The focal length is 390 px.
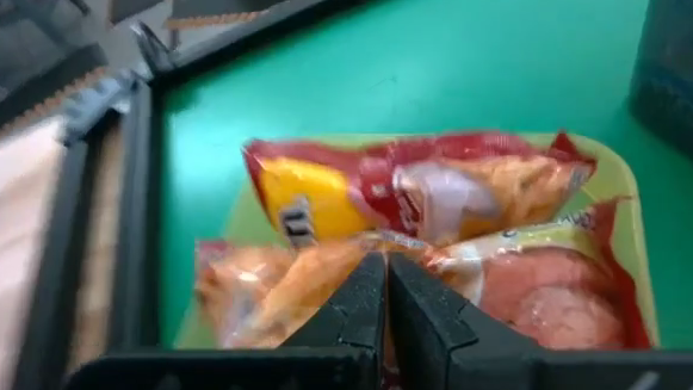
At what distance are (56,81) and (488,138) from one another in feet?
9.523

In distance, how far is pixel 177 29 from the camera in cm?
226.2

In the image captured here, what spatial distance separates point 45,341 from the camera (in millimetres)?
202

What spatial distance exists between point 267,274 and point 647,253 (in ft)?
0.502

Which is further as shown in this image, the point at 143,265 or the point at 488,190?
the point at 143,265

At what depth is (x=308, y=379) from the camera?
0.115 ft

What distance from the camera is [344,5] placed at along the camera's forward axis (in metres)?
0.318

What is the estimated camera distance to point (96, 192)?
0.904 ft

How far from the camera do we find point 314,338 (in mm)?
61

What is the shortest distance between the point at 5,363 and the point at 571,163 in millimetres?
287

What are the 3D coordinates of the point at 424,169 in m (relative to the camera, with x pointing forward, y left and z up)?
(0.117, -0.024, 0.008)

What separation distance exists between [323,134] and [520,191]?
15.9 centimetres

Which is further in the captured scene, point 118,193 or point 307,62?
point 307,62

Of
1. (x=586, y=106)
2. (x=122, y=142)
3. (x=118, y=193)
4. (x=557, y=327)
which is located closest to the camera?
(x=557, y=327)

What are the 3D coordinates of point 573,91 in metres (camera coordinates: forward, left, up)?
(0.212, -0.126, 0.057)

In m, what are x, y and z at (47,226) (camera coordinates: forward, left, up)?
(0.255, 0.198, -0.021)

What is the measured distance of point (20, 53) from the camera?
2577 mm

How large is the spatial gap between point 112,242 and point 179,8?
2.615 metres

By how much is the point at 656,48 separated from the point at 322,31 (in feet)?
0.736

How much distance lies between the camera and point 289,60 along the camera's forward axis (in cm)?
30.5

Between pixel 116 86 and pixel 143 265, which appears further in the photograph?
pixel 116 86

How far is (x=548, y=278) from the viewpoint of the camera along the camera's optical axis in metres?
0.095

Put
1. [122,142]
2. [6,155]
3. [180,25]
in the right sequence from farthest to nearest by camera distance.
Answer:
[180,25] → [6,155] → [122,142]
